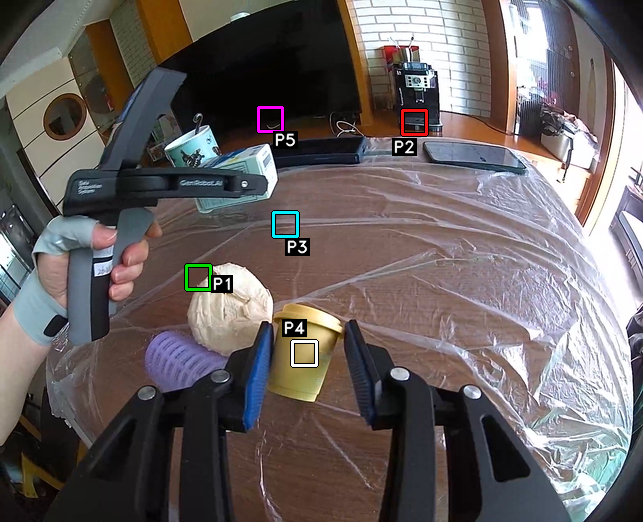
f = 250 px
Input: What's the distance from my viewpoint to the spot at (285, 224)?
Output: 9.0 inches.
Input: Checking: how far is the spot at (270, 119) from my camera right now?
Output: 50.2 inches.
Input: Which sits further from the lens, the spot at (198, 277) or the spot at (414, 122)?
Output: The spot at (414, 122).
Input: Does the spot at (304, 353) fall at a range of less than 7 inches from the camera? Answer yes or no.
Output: Yes.
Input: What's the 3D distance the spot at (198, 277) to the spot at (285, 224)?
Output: 3.8 inches.
